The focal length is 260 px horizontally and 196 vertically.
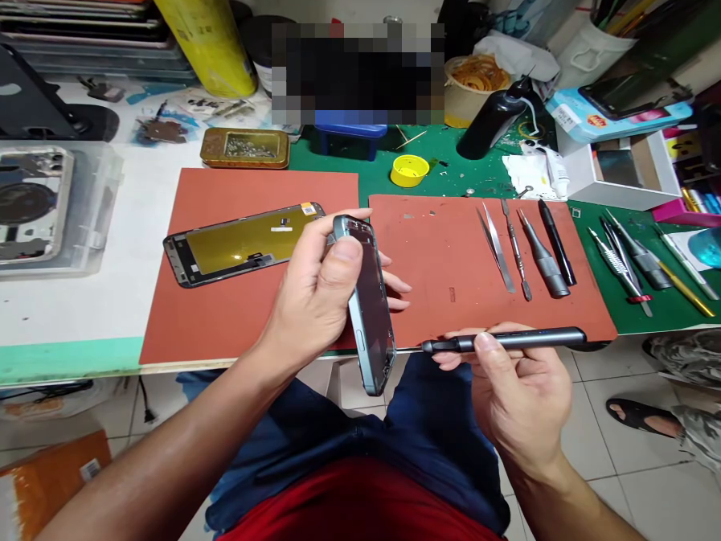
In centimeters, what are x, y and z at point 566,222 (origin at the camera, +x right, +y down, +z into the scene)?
(25.6, -7.8, 30.4)

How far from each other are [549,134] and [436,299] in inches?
14.40

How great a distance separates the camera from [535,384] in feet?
0.621

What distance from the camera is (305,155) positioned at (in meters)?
0.307

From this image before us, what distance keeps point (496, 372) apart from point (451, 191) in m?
0.259

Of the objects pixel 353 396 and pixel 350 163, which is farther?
pixel 353 396

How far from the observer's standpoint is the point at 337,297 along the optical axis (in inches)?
5.87

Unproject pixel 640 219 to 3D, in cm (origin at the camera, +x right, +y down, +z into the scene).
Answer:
(37.0, -8.8, 31.9)

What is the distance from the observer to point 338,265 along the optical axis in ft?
0.458

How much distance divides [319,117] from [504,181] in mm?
240

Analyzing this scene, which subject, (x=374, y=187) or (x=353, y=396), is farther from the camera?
(x=353, y=396)

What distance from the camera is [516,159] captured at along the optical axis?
0.325 meters

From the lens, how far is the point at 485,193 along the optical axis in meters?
0.308

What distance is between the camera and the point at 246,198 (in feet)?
0.899

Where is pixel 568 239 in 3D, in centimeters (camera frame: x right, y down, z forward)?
(25.1, -4.8, 29.6)

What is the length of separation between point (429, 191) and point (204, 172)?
0.252 m

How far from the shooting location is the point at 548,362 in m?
0.194

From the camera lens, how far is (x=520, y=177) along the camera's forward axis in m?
0.316

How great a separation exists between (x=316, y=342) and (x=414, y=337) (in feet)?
0.372

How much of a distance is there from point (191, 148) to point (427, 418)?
1.930ft
